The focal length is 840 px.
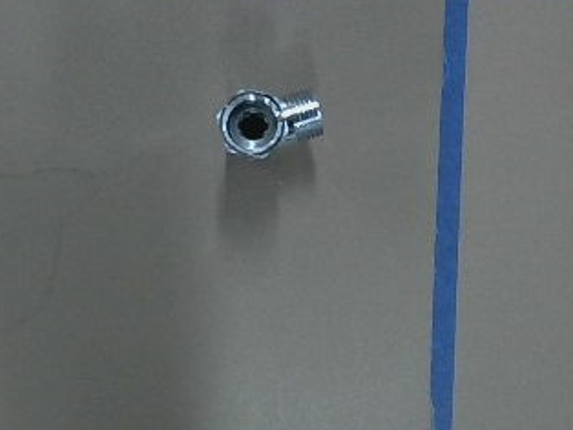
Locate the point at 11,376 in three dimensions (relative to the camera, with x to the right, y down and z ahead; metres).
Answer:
(-0.121, 0.071, 0.368)

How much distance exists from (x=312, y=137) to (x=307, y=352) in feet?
0.308

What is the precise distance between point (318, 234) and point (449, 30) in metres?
0.106

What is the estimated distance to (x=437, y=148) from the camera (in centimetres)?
37.1

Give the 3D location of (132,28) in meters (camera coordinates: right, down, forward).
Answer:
(-0.068, -0.082, 0.362)

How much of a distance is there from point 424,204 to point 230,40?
0.362 ft

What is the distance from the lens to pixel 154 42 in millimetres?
362

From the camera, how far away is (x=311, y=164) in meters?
0.369

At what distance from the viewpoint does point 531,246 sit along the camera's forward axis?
376 mm

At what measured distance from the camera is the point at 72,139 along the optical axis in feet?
1.191

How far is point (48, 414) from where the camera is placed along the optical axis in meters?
0.370

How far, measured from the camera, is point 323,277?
0.372 metres

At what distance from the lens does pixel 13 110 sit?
36.1cm

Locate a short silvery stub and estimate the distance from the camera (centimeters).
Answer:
(263, 119), 32.4 centimeters

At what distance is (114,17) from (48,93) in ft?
0.146
